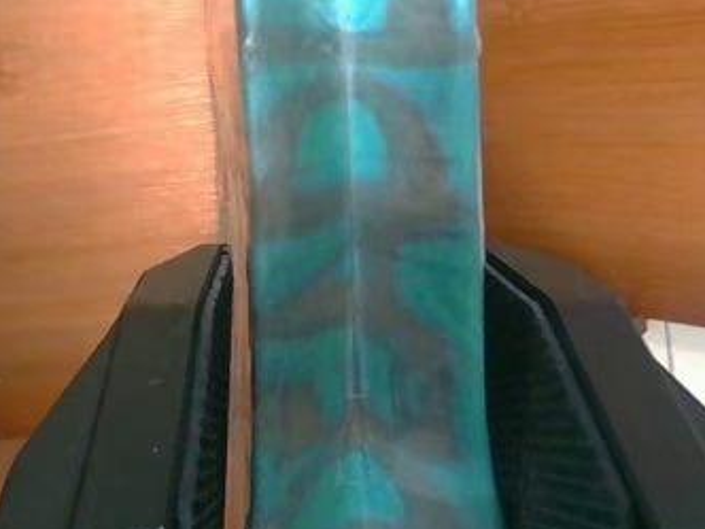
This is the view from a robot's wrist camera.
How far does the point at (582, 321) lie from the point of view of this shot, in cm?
7.9cm
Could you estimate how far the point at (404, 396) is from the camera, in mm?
78mm
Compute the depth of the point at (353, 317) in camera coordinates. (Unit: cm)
7.8cm
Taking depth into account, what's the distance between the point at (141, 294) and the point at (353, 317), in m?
0.023m
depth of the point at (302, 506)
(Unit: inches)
3.1in
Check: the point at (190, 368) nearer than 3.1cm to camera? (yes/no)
no
